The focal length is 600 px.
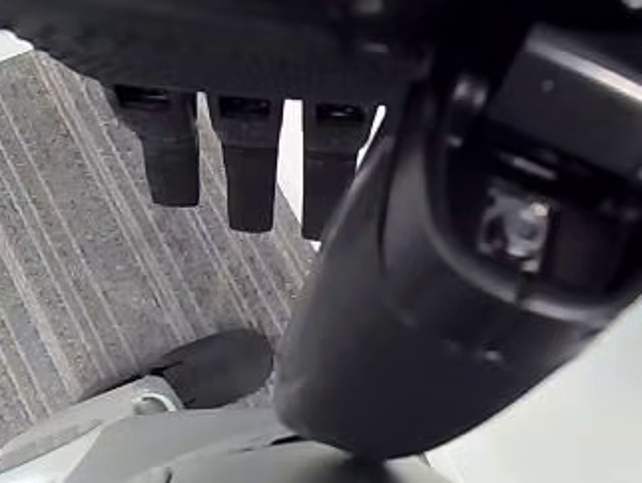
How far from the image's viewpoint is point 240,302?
69.3 cm

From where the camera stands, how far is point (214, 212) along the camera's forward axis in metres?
0.710

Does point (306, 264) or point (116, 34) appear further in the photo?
point (306, 264)

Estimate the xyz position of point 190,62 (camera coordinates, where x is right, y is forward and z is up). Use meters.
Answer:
(-0.015, 0.070, 0.021)

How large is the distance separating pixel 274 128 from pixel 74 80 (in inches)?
27.07

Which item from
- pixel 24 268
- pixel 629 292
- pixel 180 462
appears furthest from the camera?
pixel 24 268

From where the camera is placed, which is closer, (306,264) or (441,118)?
(441,118)

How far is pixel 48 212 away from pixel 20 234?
0.037 metres

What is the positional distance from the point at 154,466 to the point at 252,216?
0.230ft

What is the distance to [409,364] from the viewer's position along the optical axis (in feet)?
0.224

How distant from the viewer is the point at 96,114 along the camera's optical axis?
72.3 cm

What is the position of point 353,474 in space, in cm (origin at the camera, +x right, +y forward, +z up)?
(0.5, 9.2, -3.5)

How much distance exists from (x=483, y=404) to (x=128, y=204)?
0.682m

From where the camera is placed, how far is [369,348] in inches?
2.80

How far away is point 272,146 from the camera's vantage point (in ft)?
0.433

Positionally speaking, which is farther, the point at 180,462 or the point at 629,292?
the point at 180,462

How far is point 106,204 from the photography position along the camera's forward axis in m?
0.705

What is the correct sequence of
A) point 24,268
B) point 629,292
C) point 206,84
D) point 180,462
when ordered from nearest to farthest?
1. point 629,292
2. point 206,84
3. point 180,462
4. point 24,268

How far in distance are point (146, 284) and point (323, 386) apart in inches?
25.15

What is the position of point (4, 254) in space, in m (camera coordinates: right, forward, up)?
(-0.347, 0.688, -0.014)

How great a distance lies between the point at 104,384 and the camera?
67.0cm

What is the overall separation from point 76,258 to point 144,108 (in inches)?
24.66

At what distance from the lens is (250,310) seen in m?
0.692
